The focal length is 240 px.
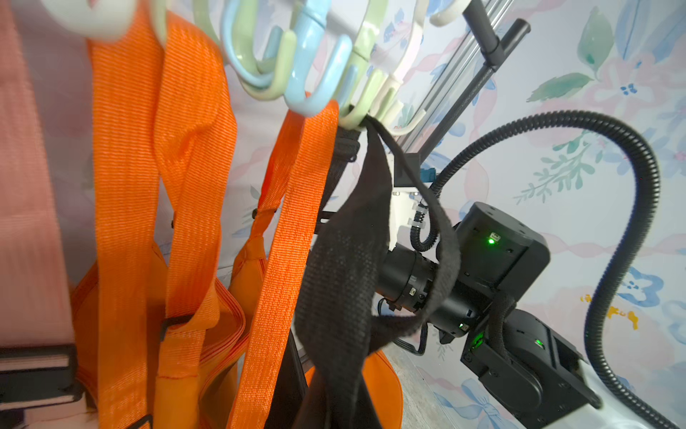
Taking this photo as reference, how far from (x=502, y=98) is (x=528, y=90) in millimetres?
43

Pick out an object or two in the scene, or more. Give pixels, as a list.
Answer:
- green hook [354, 115]

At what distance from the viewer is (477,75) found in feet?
1.008

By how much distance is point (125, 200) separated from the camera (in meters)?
0.123

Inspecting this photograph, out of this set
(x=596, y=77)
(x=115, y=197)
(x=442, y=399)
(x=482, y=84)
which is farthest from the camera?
(x=442, y=399)

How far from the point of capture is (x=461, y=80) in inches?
21.92

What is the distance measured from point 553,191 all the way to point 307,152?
54.8 cm

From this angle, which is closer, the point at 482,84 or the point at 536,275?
the point at 536,275

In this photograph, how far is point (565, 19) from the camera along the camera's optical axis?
0.440 meters

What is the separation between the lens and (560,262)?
0.467 m

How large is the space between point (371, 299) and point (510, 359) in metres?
0.196

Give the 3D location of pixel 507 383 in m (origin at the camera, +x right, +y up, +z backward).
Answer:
(0.137, -0.124, -0.193)

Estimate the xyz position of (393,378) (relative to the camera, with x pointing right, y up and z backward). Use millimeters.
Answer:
(122, -329, -530)

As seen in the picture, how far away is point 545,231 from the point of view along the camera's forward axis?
0.479 metres

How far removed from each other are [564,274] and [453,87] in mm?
437

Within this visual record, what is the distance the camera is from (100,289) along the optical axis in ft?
0.448

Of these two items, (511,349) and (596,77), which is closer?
(511,349)

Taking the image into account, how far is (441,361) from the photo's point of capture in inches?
25.63
